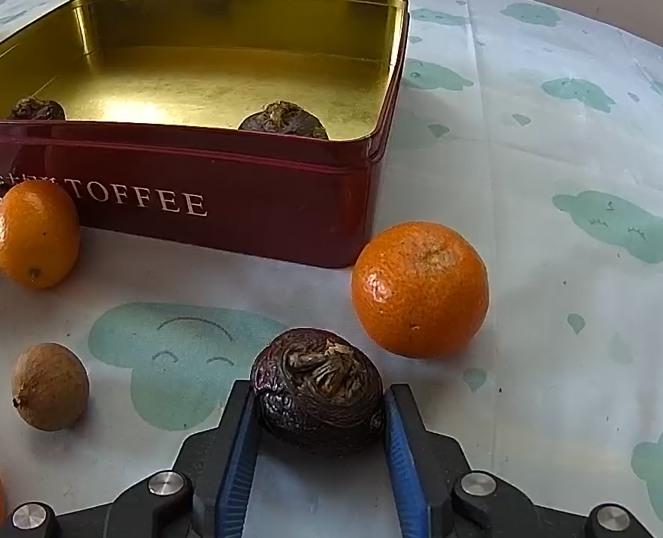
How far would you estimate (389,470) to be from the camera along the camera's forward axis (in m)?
0.11

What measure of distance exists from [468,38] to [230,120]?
0.22 meters

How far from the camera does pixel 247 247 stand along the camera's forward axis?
0.533ft

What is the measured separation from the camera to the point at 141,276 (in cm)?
15.6

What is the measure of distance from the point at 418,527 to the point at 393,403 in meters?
0.04

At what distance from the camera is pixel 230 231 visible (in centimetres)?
15.8

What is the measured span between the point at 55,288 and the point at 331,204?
0.351ft

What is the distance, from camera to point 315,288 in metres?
0.16

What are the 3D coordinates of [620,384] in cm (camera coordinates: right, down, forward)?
(10.1, 4.0, 13.5)

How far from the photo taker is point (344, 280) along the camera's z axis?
160mm

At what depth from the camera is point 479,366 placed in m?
0.14

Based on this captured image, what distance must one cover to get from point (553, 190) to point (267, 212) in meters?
0.14

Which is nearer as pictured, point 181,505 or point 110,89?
point 181,505

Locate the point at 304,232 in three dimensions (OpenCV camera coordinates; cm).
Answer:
(-0.9, -1.2, 15.2)

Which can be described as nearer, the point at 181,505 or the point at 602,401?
the point at 181,505

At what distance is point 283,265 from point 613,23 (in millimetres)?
635

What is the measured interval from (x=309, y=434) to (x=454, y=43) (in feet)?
1.04

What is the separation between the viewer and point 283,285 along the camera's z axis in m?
0.16

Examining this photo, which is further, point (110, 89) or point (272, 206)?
point (110, 89)

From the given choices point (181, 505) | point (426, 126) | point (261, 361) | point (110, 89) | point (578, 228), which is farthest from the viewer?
point (110, 89)

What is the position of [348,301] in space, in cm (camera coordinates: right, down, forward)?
(0.6, 1.1, 15.5)

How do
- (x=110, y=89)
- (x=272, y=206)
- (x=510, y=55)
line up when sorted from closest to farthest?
(x=272, y=206), (x=110, y=89), (x=510, y=55)

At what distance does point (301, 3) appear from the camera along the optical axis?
0.826ft
